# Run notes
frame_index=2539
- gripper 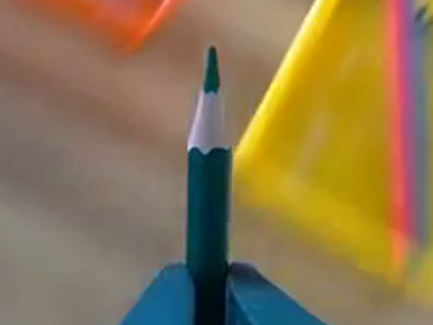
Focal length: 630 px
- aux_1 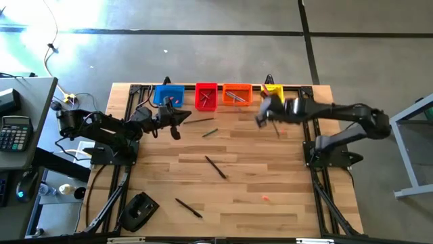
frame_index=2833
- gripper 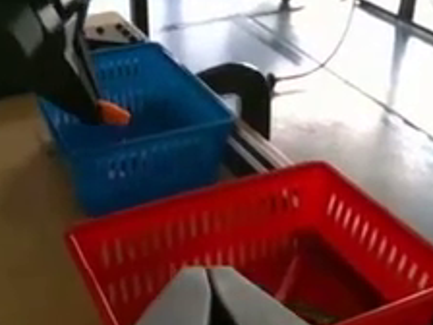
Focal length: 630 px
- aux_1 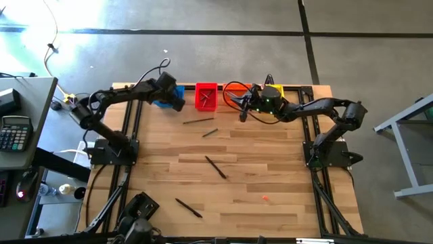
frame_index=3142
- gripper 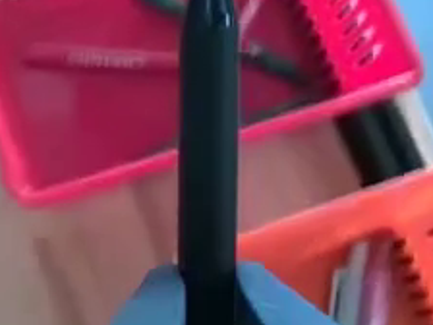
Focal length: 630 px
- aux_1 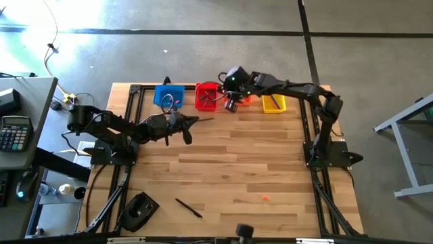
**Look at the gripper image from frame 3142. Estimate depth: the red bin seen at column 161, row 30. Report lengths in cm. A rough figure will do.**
27cm

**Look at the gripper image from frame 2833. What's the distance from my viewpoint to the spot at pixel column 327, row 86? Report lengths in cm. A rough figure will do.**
249cm

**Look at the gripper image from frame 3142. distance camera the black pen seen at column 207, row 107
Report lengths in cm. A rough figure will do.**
10cm

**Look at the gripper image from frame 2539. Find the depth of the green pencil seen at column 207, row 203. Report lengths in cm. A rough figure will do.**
10cm

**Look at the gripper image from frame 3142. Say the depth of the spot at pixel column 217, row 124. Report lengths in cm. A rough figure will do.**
10cm

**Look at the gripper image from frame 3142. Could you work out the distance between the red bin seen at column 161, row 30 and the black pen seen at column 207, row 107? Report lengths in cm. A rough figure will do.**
18cm

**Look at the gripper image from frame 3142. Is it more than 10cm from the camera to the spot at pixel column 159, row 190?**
yes

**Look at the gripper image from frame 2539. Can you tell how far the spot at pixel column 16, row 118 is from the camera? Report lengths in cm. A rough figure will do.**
28cm

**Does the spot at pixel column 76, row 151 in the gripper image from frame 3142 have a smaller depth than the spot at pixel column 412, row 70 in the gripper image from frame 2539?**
yes

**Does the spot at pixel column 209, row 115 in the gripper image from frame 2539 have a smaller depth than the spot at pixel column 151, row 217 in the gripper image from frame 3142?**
yes

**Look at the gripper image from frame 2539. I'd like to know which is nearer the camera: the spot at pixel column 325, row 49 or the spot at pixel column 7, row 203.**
the spot at pixel column 7, row 203

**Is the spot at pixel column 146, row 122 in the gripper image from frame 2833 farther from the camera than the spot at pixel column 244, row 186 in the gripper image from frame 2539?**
yes

